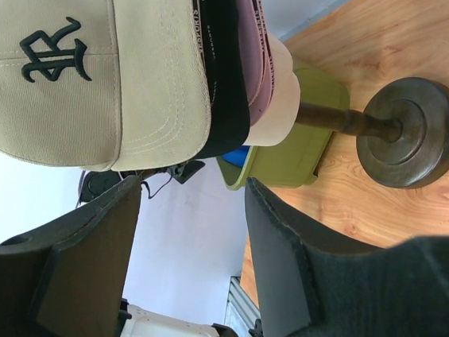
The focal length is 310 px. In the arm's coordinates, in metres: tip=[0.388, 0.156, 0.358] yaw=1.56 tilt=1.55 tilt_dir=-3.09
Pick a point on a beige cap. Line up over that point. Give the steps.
Beige cap: at (79, 68)
Where the gripper would land: right of the picture
Error right in the picture ≈ -0.027 m
Error up in the picture ≈ 0.090 m
Picture right, in the arm's axes = (cos(yaw), sin(yaw)) = (cos(1.56), sin(1.56)) = (0.011, 1.000)
Picture up, in the arm's axes = (-sin(yaw), cos(yaw)) = (-1.000, 0.011)
Move = error right · picture right + error up · picture up = -0.027 · (0.011, 1.000) + 0.090 · (-1.000, 0.011) = (-0.090, -0.026) m
Goal = tip + move = (0.388, 0.156) + (-0.090, -0.026) = (0.298, 0.130) m
Length of the move = √((-0.090)² + (-0.026)²) = 0.094 m
Lined up already (within 0.02 m)? 0.094 ≥ 0.02, so no
